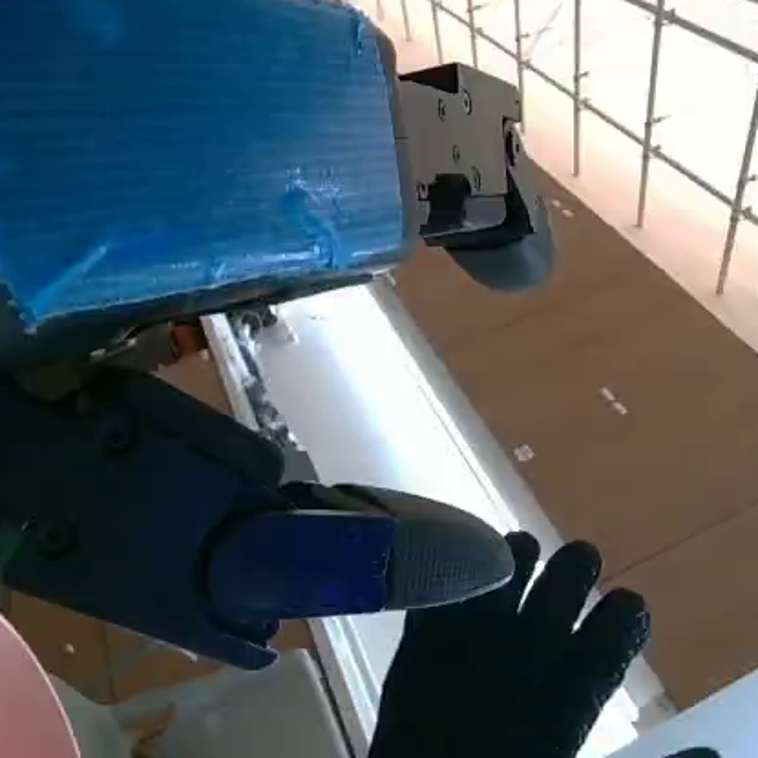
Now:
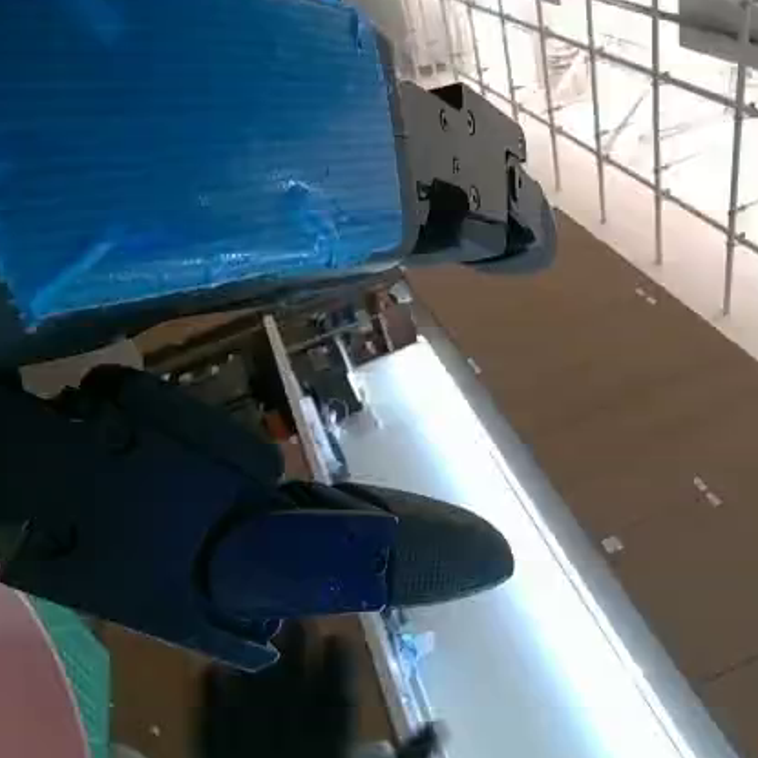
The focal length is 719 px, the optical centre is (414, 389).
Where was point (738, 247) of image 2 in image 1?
[653, 160]
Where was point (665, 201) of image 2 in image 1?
[584, 111]
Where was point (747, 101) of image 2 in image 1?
[668, 7]
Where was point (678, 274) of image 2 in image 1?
[595, 187]
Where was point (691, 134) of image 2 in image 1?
[611, 40]
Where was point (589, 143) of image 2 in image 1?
[509, 47]
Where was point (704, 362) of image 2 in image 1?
[616, 275]
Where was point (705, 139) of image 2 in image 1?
[625, 46]
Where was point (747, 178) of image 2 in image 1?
[663, 88]
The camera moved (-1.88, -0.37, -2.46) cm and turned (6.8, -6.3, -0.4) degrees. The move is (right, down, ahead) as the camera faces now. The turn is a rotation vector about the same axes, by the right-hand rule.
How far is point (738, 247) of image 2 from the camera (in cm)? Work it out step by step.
In image 1: (653, 160)
Lens distortion: small
Without the rotation = (653, 160) rotated by (-6.8, 6.3, 0.4) degrees = (737, 245)
Disparity in y = 245 - 247 = -2 px, too small to triangulate
Depth ≈ 320.4 cm
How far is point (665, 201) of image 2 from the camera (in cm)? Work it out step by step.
In image 1: (584, 111)
Lens distortion: small
Without the rotation = (584, 111) rotated by (-6.8, 6.3, 0.4) degrees = (664, 200)
Disparity in x = 664 - 665 = -1 px, too small to triangulate
Depth ≈ 354.4 cm
